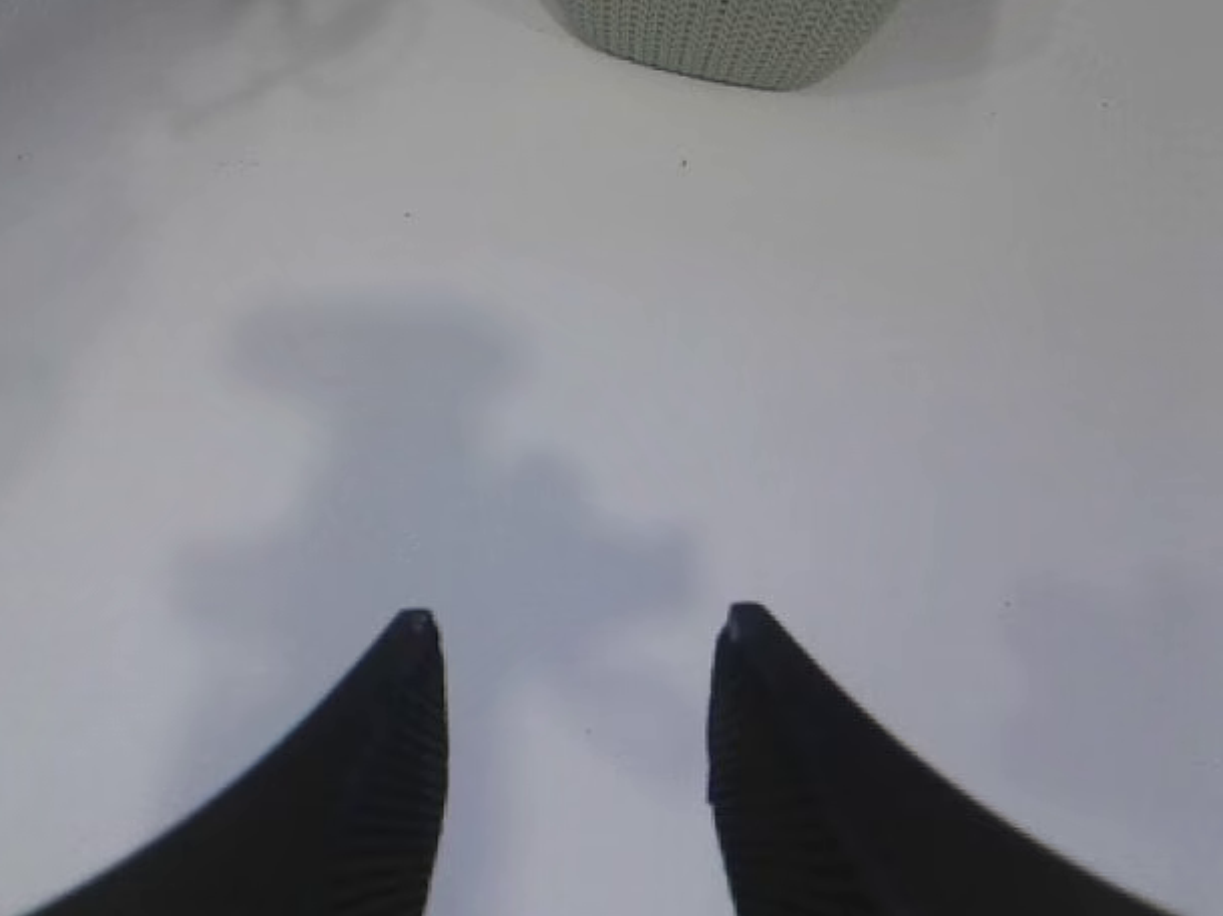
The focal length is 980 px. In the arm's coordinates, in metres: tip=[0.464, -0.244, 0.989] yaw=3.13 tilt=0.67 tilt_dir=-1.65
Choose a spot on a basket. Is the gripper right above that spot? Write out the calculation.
Basket: at (756, 35)
Where the gripper would land: (530, 660)
Gap right in the image ≈ 0.081 m
Gap up in the image ≈ 0.222 m
Image right, in the arm's axes = (cos(yaw), sin(yaw)) = (cos(3.13), sin(3.13)) = (-1.000, 0.012)
Image up, in the arm's axes = (-sin(yaw), cos(yaw)) = (-0.012, -1.000)
Move = gap right × image right + gap up × image up = 0.081 × (-1.000, 0.012) + 0.222 × (-0.012, -1.000) = (-0.084, -0.221) m
Goal = tip + move = (0.464, -0.244) + (-0.084, -0.221) = (0.380, -0.465) m
Length of the move = √((-0.084)² + (-0.221)²) = 0.236 m
Lined up (within 0.02 m)? 0.236 ≥ 0.02, so no
